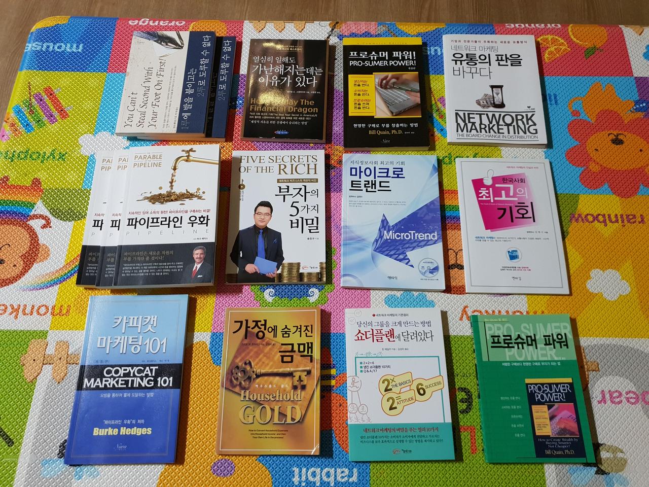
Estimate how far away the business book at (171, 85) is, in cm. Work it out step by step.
Edges: (165, 31), (165, 139)
Real size ≈ 18.8 cm
Size in the image = 139 - 31 = 108 px
Focal length ≈ 490 px
Distance from the camera = focal length · real size / size in the image = 490 · 18.8 / 108 = 85.3 cm
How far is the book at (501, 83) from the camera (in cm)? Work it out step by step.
Edges: (495, 34), (495, 144)
Real size ≈ 19.1 cm
Size in the image = 144 - 34 = 110 px
Distance from the camera = focal length · real size / size in the image = 490 · 19.1 / 110 = 85.1 cm
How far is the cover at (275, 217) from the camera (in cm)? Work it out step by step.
Edges: (275, 150), (276, 283)
Real size ≈ 21.1 cm
Size in the image = √((276 - 275)² + (283 - 150)²) = 133 px
Distance from the camera = focal length · real size / size in the image = 490 · 21.1 / 133 = 77.7 cm
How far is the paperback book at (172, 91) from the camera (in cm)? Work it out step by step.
Edges: (165, 31), (165, 139)
Real size ≈ 18.8 cm
Size in the image = 139 - 31 = 108 px
Distance from the camera = focal length · real size / size in the image = 490 · 18.8 / 108 = 85.3 cm
